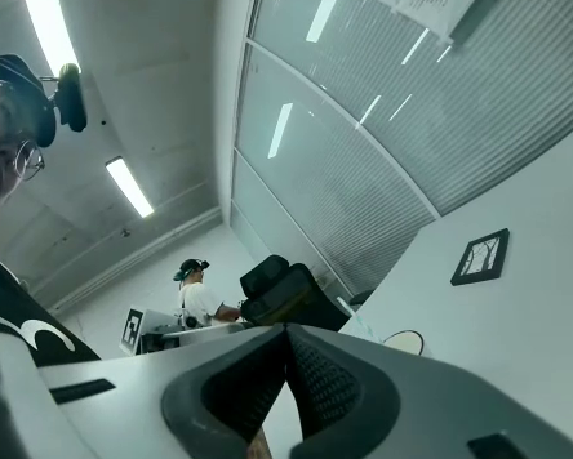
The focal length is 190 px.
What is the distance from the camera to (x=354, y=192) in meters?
1.147

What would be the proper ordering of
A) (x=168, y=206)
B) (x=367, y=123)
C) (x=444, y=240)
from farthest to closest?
(x=168, y=206), (x=367, y=123), (x=444, y=240)

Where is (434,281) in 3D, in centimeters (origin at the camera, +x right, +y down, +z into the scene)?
(38.2, 13.5, 42.6)

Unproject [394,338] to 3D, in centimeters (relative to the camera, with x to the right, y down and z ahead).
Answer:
(15.2, 15.5, 23.5)

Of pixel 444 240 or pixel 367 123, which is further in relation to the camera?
pixel 367 123

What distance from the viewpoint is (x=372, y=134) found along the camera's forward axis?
859 millimetres

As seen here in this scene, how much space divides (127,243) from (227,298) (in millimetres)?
2231

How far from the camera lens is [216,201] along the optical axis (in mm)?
3955

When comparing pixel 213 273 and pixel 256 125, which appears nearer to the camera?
pixel 256 125

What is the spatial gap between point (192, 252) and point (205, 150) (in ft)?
6.505

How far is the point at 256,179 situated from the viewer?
6.772 ft

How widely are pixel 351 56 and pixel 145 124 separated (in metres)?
2.793

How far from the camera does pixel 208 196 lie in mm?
3704

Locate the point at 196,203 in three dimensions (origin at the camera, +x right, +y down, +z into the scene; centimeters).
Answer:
(-178.3, -52.6, 365.4)

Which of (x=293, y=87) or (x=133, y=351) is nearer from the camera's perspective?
(x=133, y=351)

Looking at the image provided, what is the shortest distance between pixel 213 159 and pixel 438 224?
9.245 feet

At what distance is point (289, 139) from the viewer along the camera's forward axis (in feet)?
4.411

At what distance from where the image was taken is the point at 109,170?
5.228 feet

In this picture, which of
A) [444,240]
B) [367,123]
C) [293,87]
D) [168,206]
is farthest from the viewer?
[168,206]

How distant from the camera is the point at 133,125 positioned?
2.074 m

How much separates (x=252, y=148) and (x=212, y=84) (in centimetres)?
83.6

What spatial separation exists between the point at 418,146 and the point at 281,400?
3.440 feet

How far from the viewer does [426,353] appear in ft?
0.571
